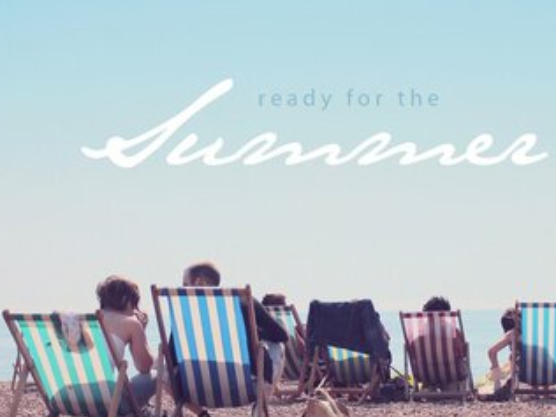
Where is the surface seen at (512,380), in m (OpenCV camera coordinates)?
(2.19, 1.61, 10.97)

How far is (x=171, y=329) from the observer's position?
7011 mm

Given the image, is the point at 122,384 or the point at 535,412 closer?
the point at 122,384

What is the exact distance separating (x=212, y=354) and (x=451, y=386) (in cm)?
465

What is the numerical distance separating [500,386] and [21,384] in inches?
221

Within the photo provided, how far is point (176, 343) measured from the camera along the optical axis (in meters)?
7.04

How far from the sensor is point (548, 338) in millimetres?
11071

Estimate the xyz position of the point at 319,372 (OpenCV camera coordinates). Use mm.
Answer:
(393, 1557, 11247)

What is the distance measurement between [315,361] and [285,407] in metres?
0.72

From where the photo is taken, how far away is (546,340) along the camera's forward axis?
11.1 meters

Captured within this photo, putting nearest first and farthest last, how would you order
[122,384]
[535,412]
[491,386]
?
[122,384] → [535,412] → [491,386]

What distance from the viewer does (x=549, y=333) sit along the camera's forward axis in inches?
436

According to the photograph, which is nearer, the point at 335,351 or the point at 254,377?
the point at 254,377

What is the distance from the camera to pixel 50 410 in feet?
22.9

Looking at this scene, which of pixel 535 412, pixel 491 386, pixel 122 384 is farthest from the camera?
pixel 491 386

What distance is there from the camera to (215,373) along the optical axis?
7.05m

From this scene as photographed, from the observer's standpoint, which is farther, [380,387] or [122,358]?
[380,387]

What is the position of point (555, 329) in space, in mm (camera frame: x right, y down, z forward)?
(2612, 1145, 11063)

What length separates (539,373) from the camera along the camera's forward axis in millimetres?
11059

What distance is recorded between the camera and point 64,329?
21.4 ft

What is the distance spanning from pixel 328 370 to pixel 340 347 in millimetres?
280

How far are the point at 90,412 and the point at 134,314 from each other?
3.30ft

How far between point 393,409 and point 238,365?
3.31 m
